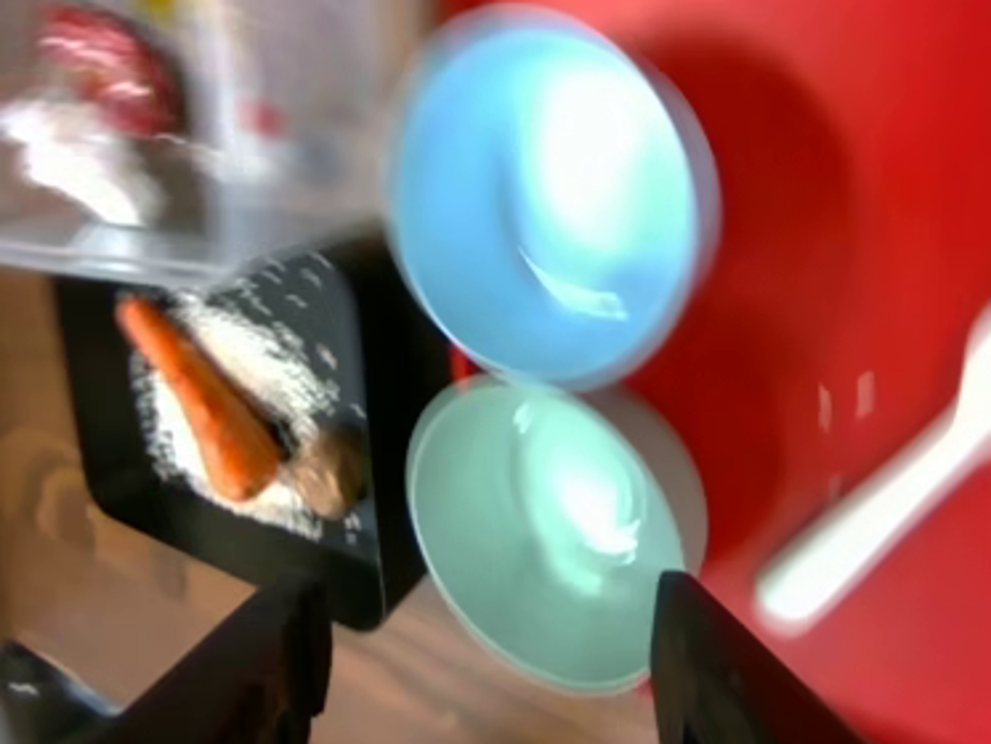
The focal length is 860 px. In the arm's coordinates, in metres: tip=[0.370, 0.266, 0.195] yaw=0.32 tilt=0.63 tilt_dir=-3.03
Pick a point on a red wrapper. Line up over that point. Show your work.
Red wrapper: at (96, 54)
Where the gripper would land: (890, 242)
Gap right in the picture ≈ -0.399 m
Gap up in the picture ≈ 0.044 m
Picture right, in the arm's axes = (cos(yaw), sin(yaw)) = (cos(0.32), sin(0.32)) = (0.949, 0.315)
Picture up, in the arm's axes = (-sin(yaw), cos(yaw)) = (-0.315, 0.949)
Move = gap right * picture right + gap up * picture up = -0.399 * (0.949, 0.315) + 0.044 * (-0.315, 0.949) = (-0.393, -0.084) m
Target = tip + move = (0.370, 0.266) + (-0.393, -0.084) = (-0.023, 0.182) m
Distance to move = sqrt((-0.393)^2 + (-0.084)^2) = 0.402 m
Lined up to begin with (within 0.02 m)? 0.402 >= 0.02, so no
